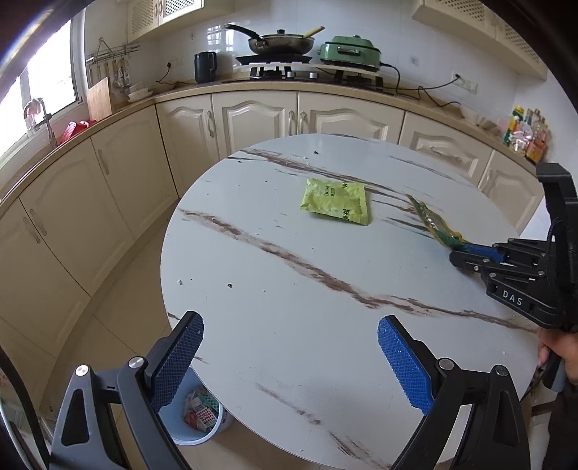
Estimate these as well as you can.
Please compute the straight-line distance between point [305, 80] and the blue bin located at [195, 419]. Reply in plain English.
The blue bin located at [195, 419] lies at a distance from point [305, 80] of about 51.5 inches.
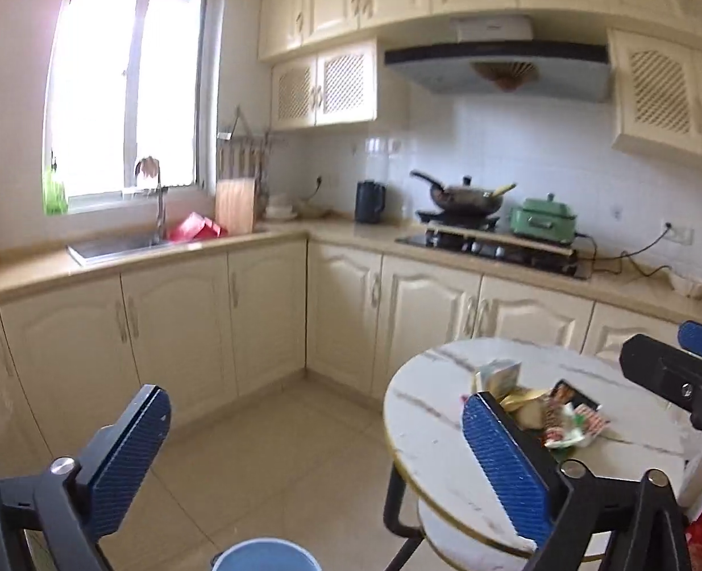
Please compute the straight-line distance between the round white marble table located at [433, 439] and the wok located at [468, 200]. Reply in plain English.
The wok located at [468, 200] lies at a distance from the round white marble table located at [433, 439] of about 39.3 inches.
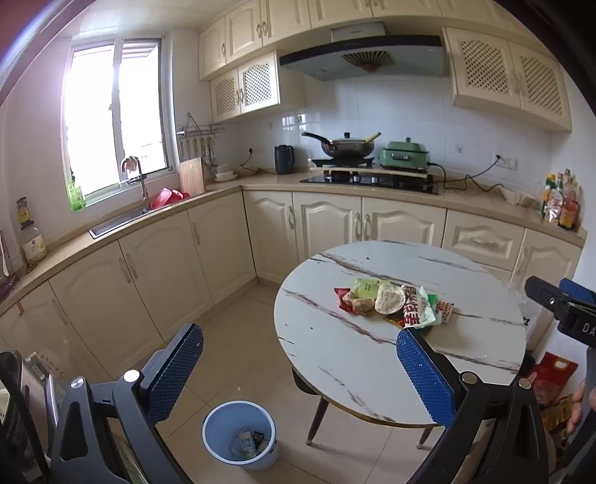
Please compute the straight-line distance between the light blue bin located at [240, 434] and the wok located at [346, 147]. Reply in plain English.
The wok located at [346, 147] lies at a distance from the light blue bin located at [240, 434] of about 59.4 inches.
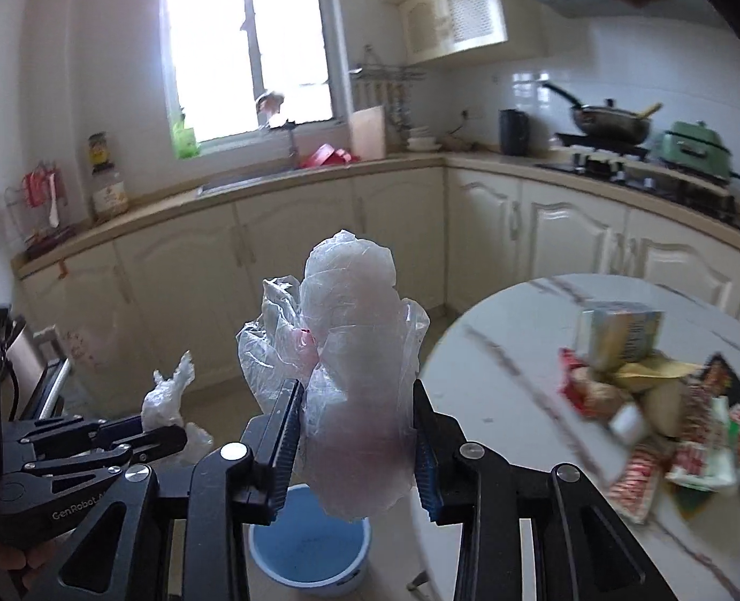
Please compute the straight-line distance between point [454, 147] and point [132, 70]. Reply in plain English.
Point [132, 70] lies at a distance from point [454, 147] of about 67.8 inches.
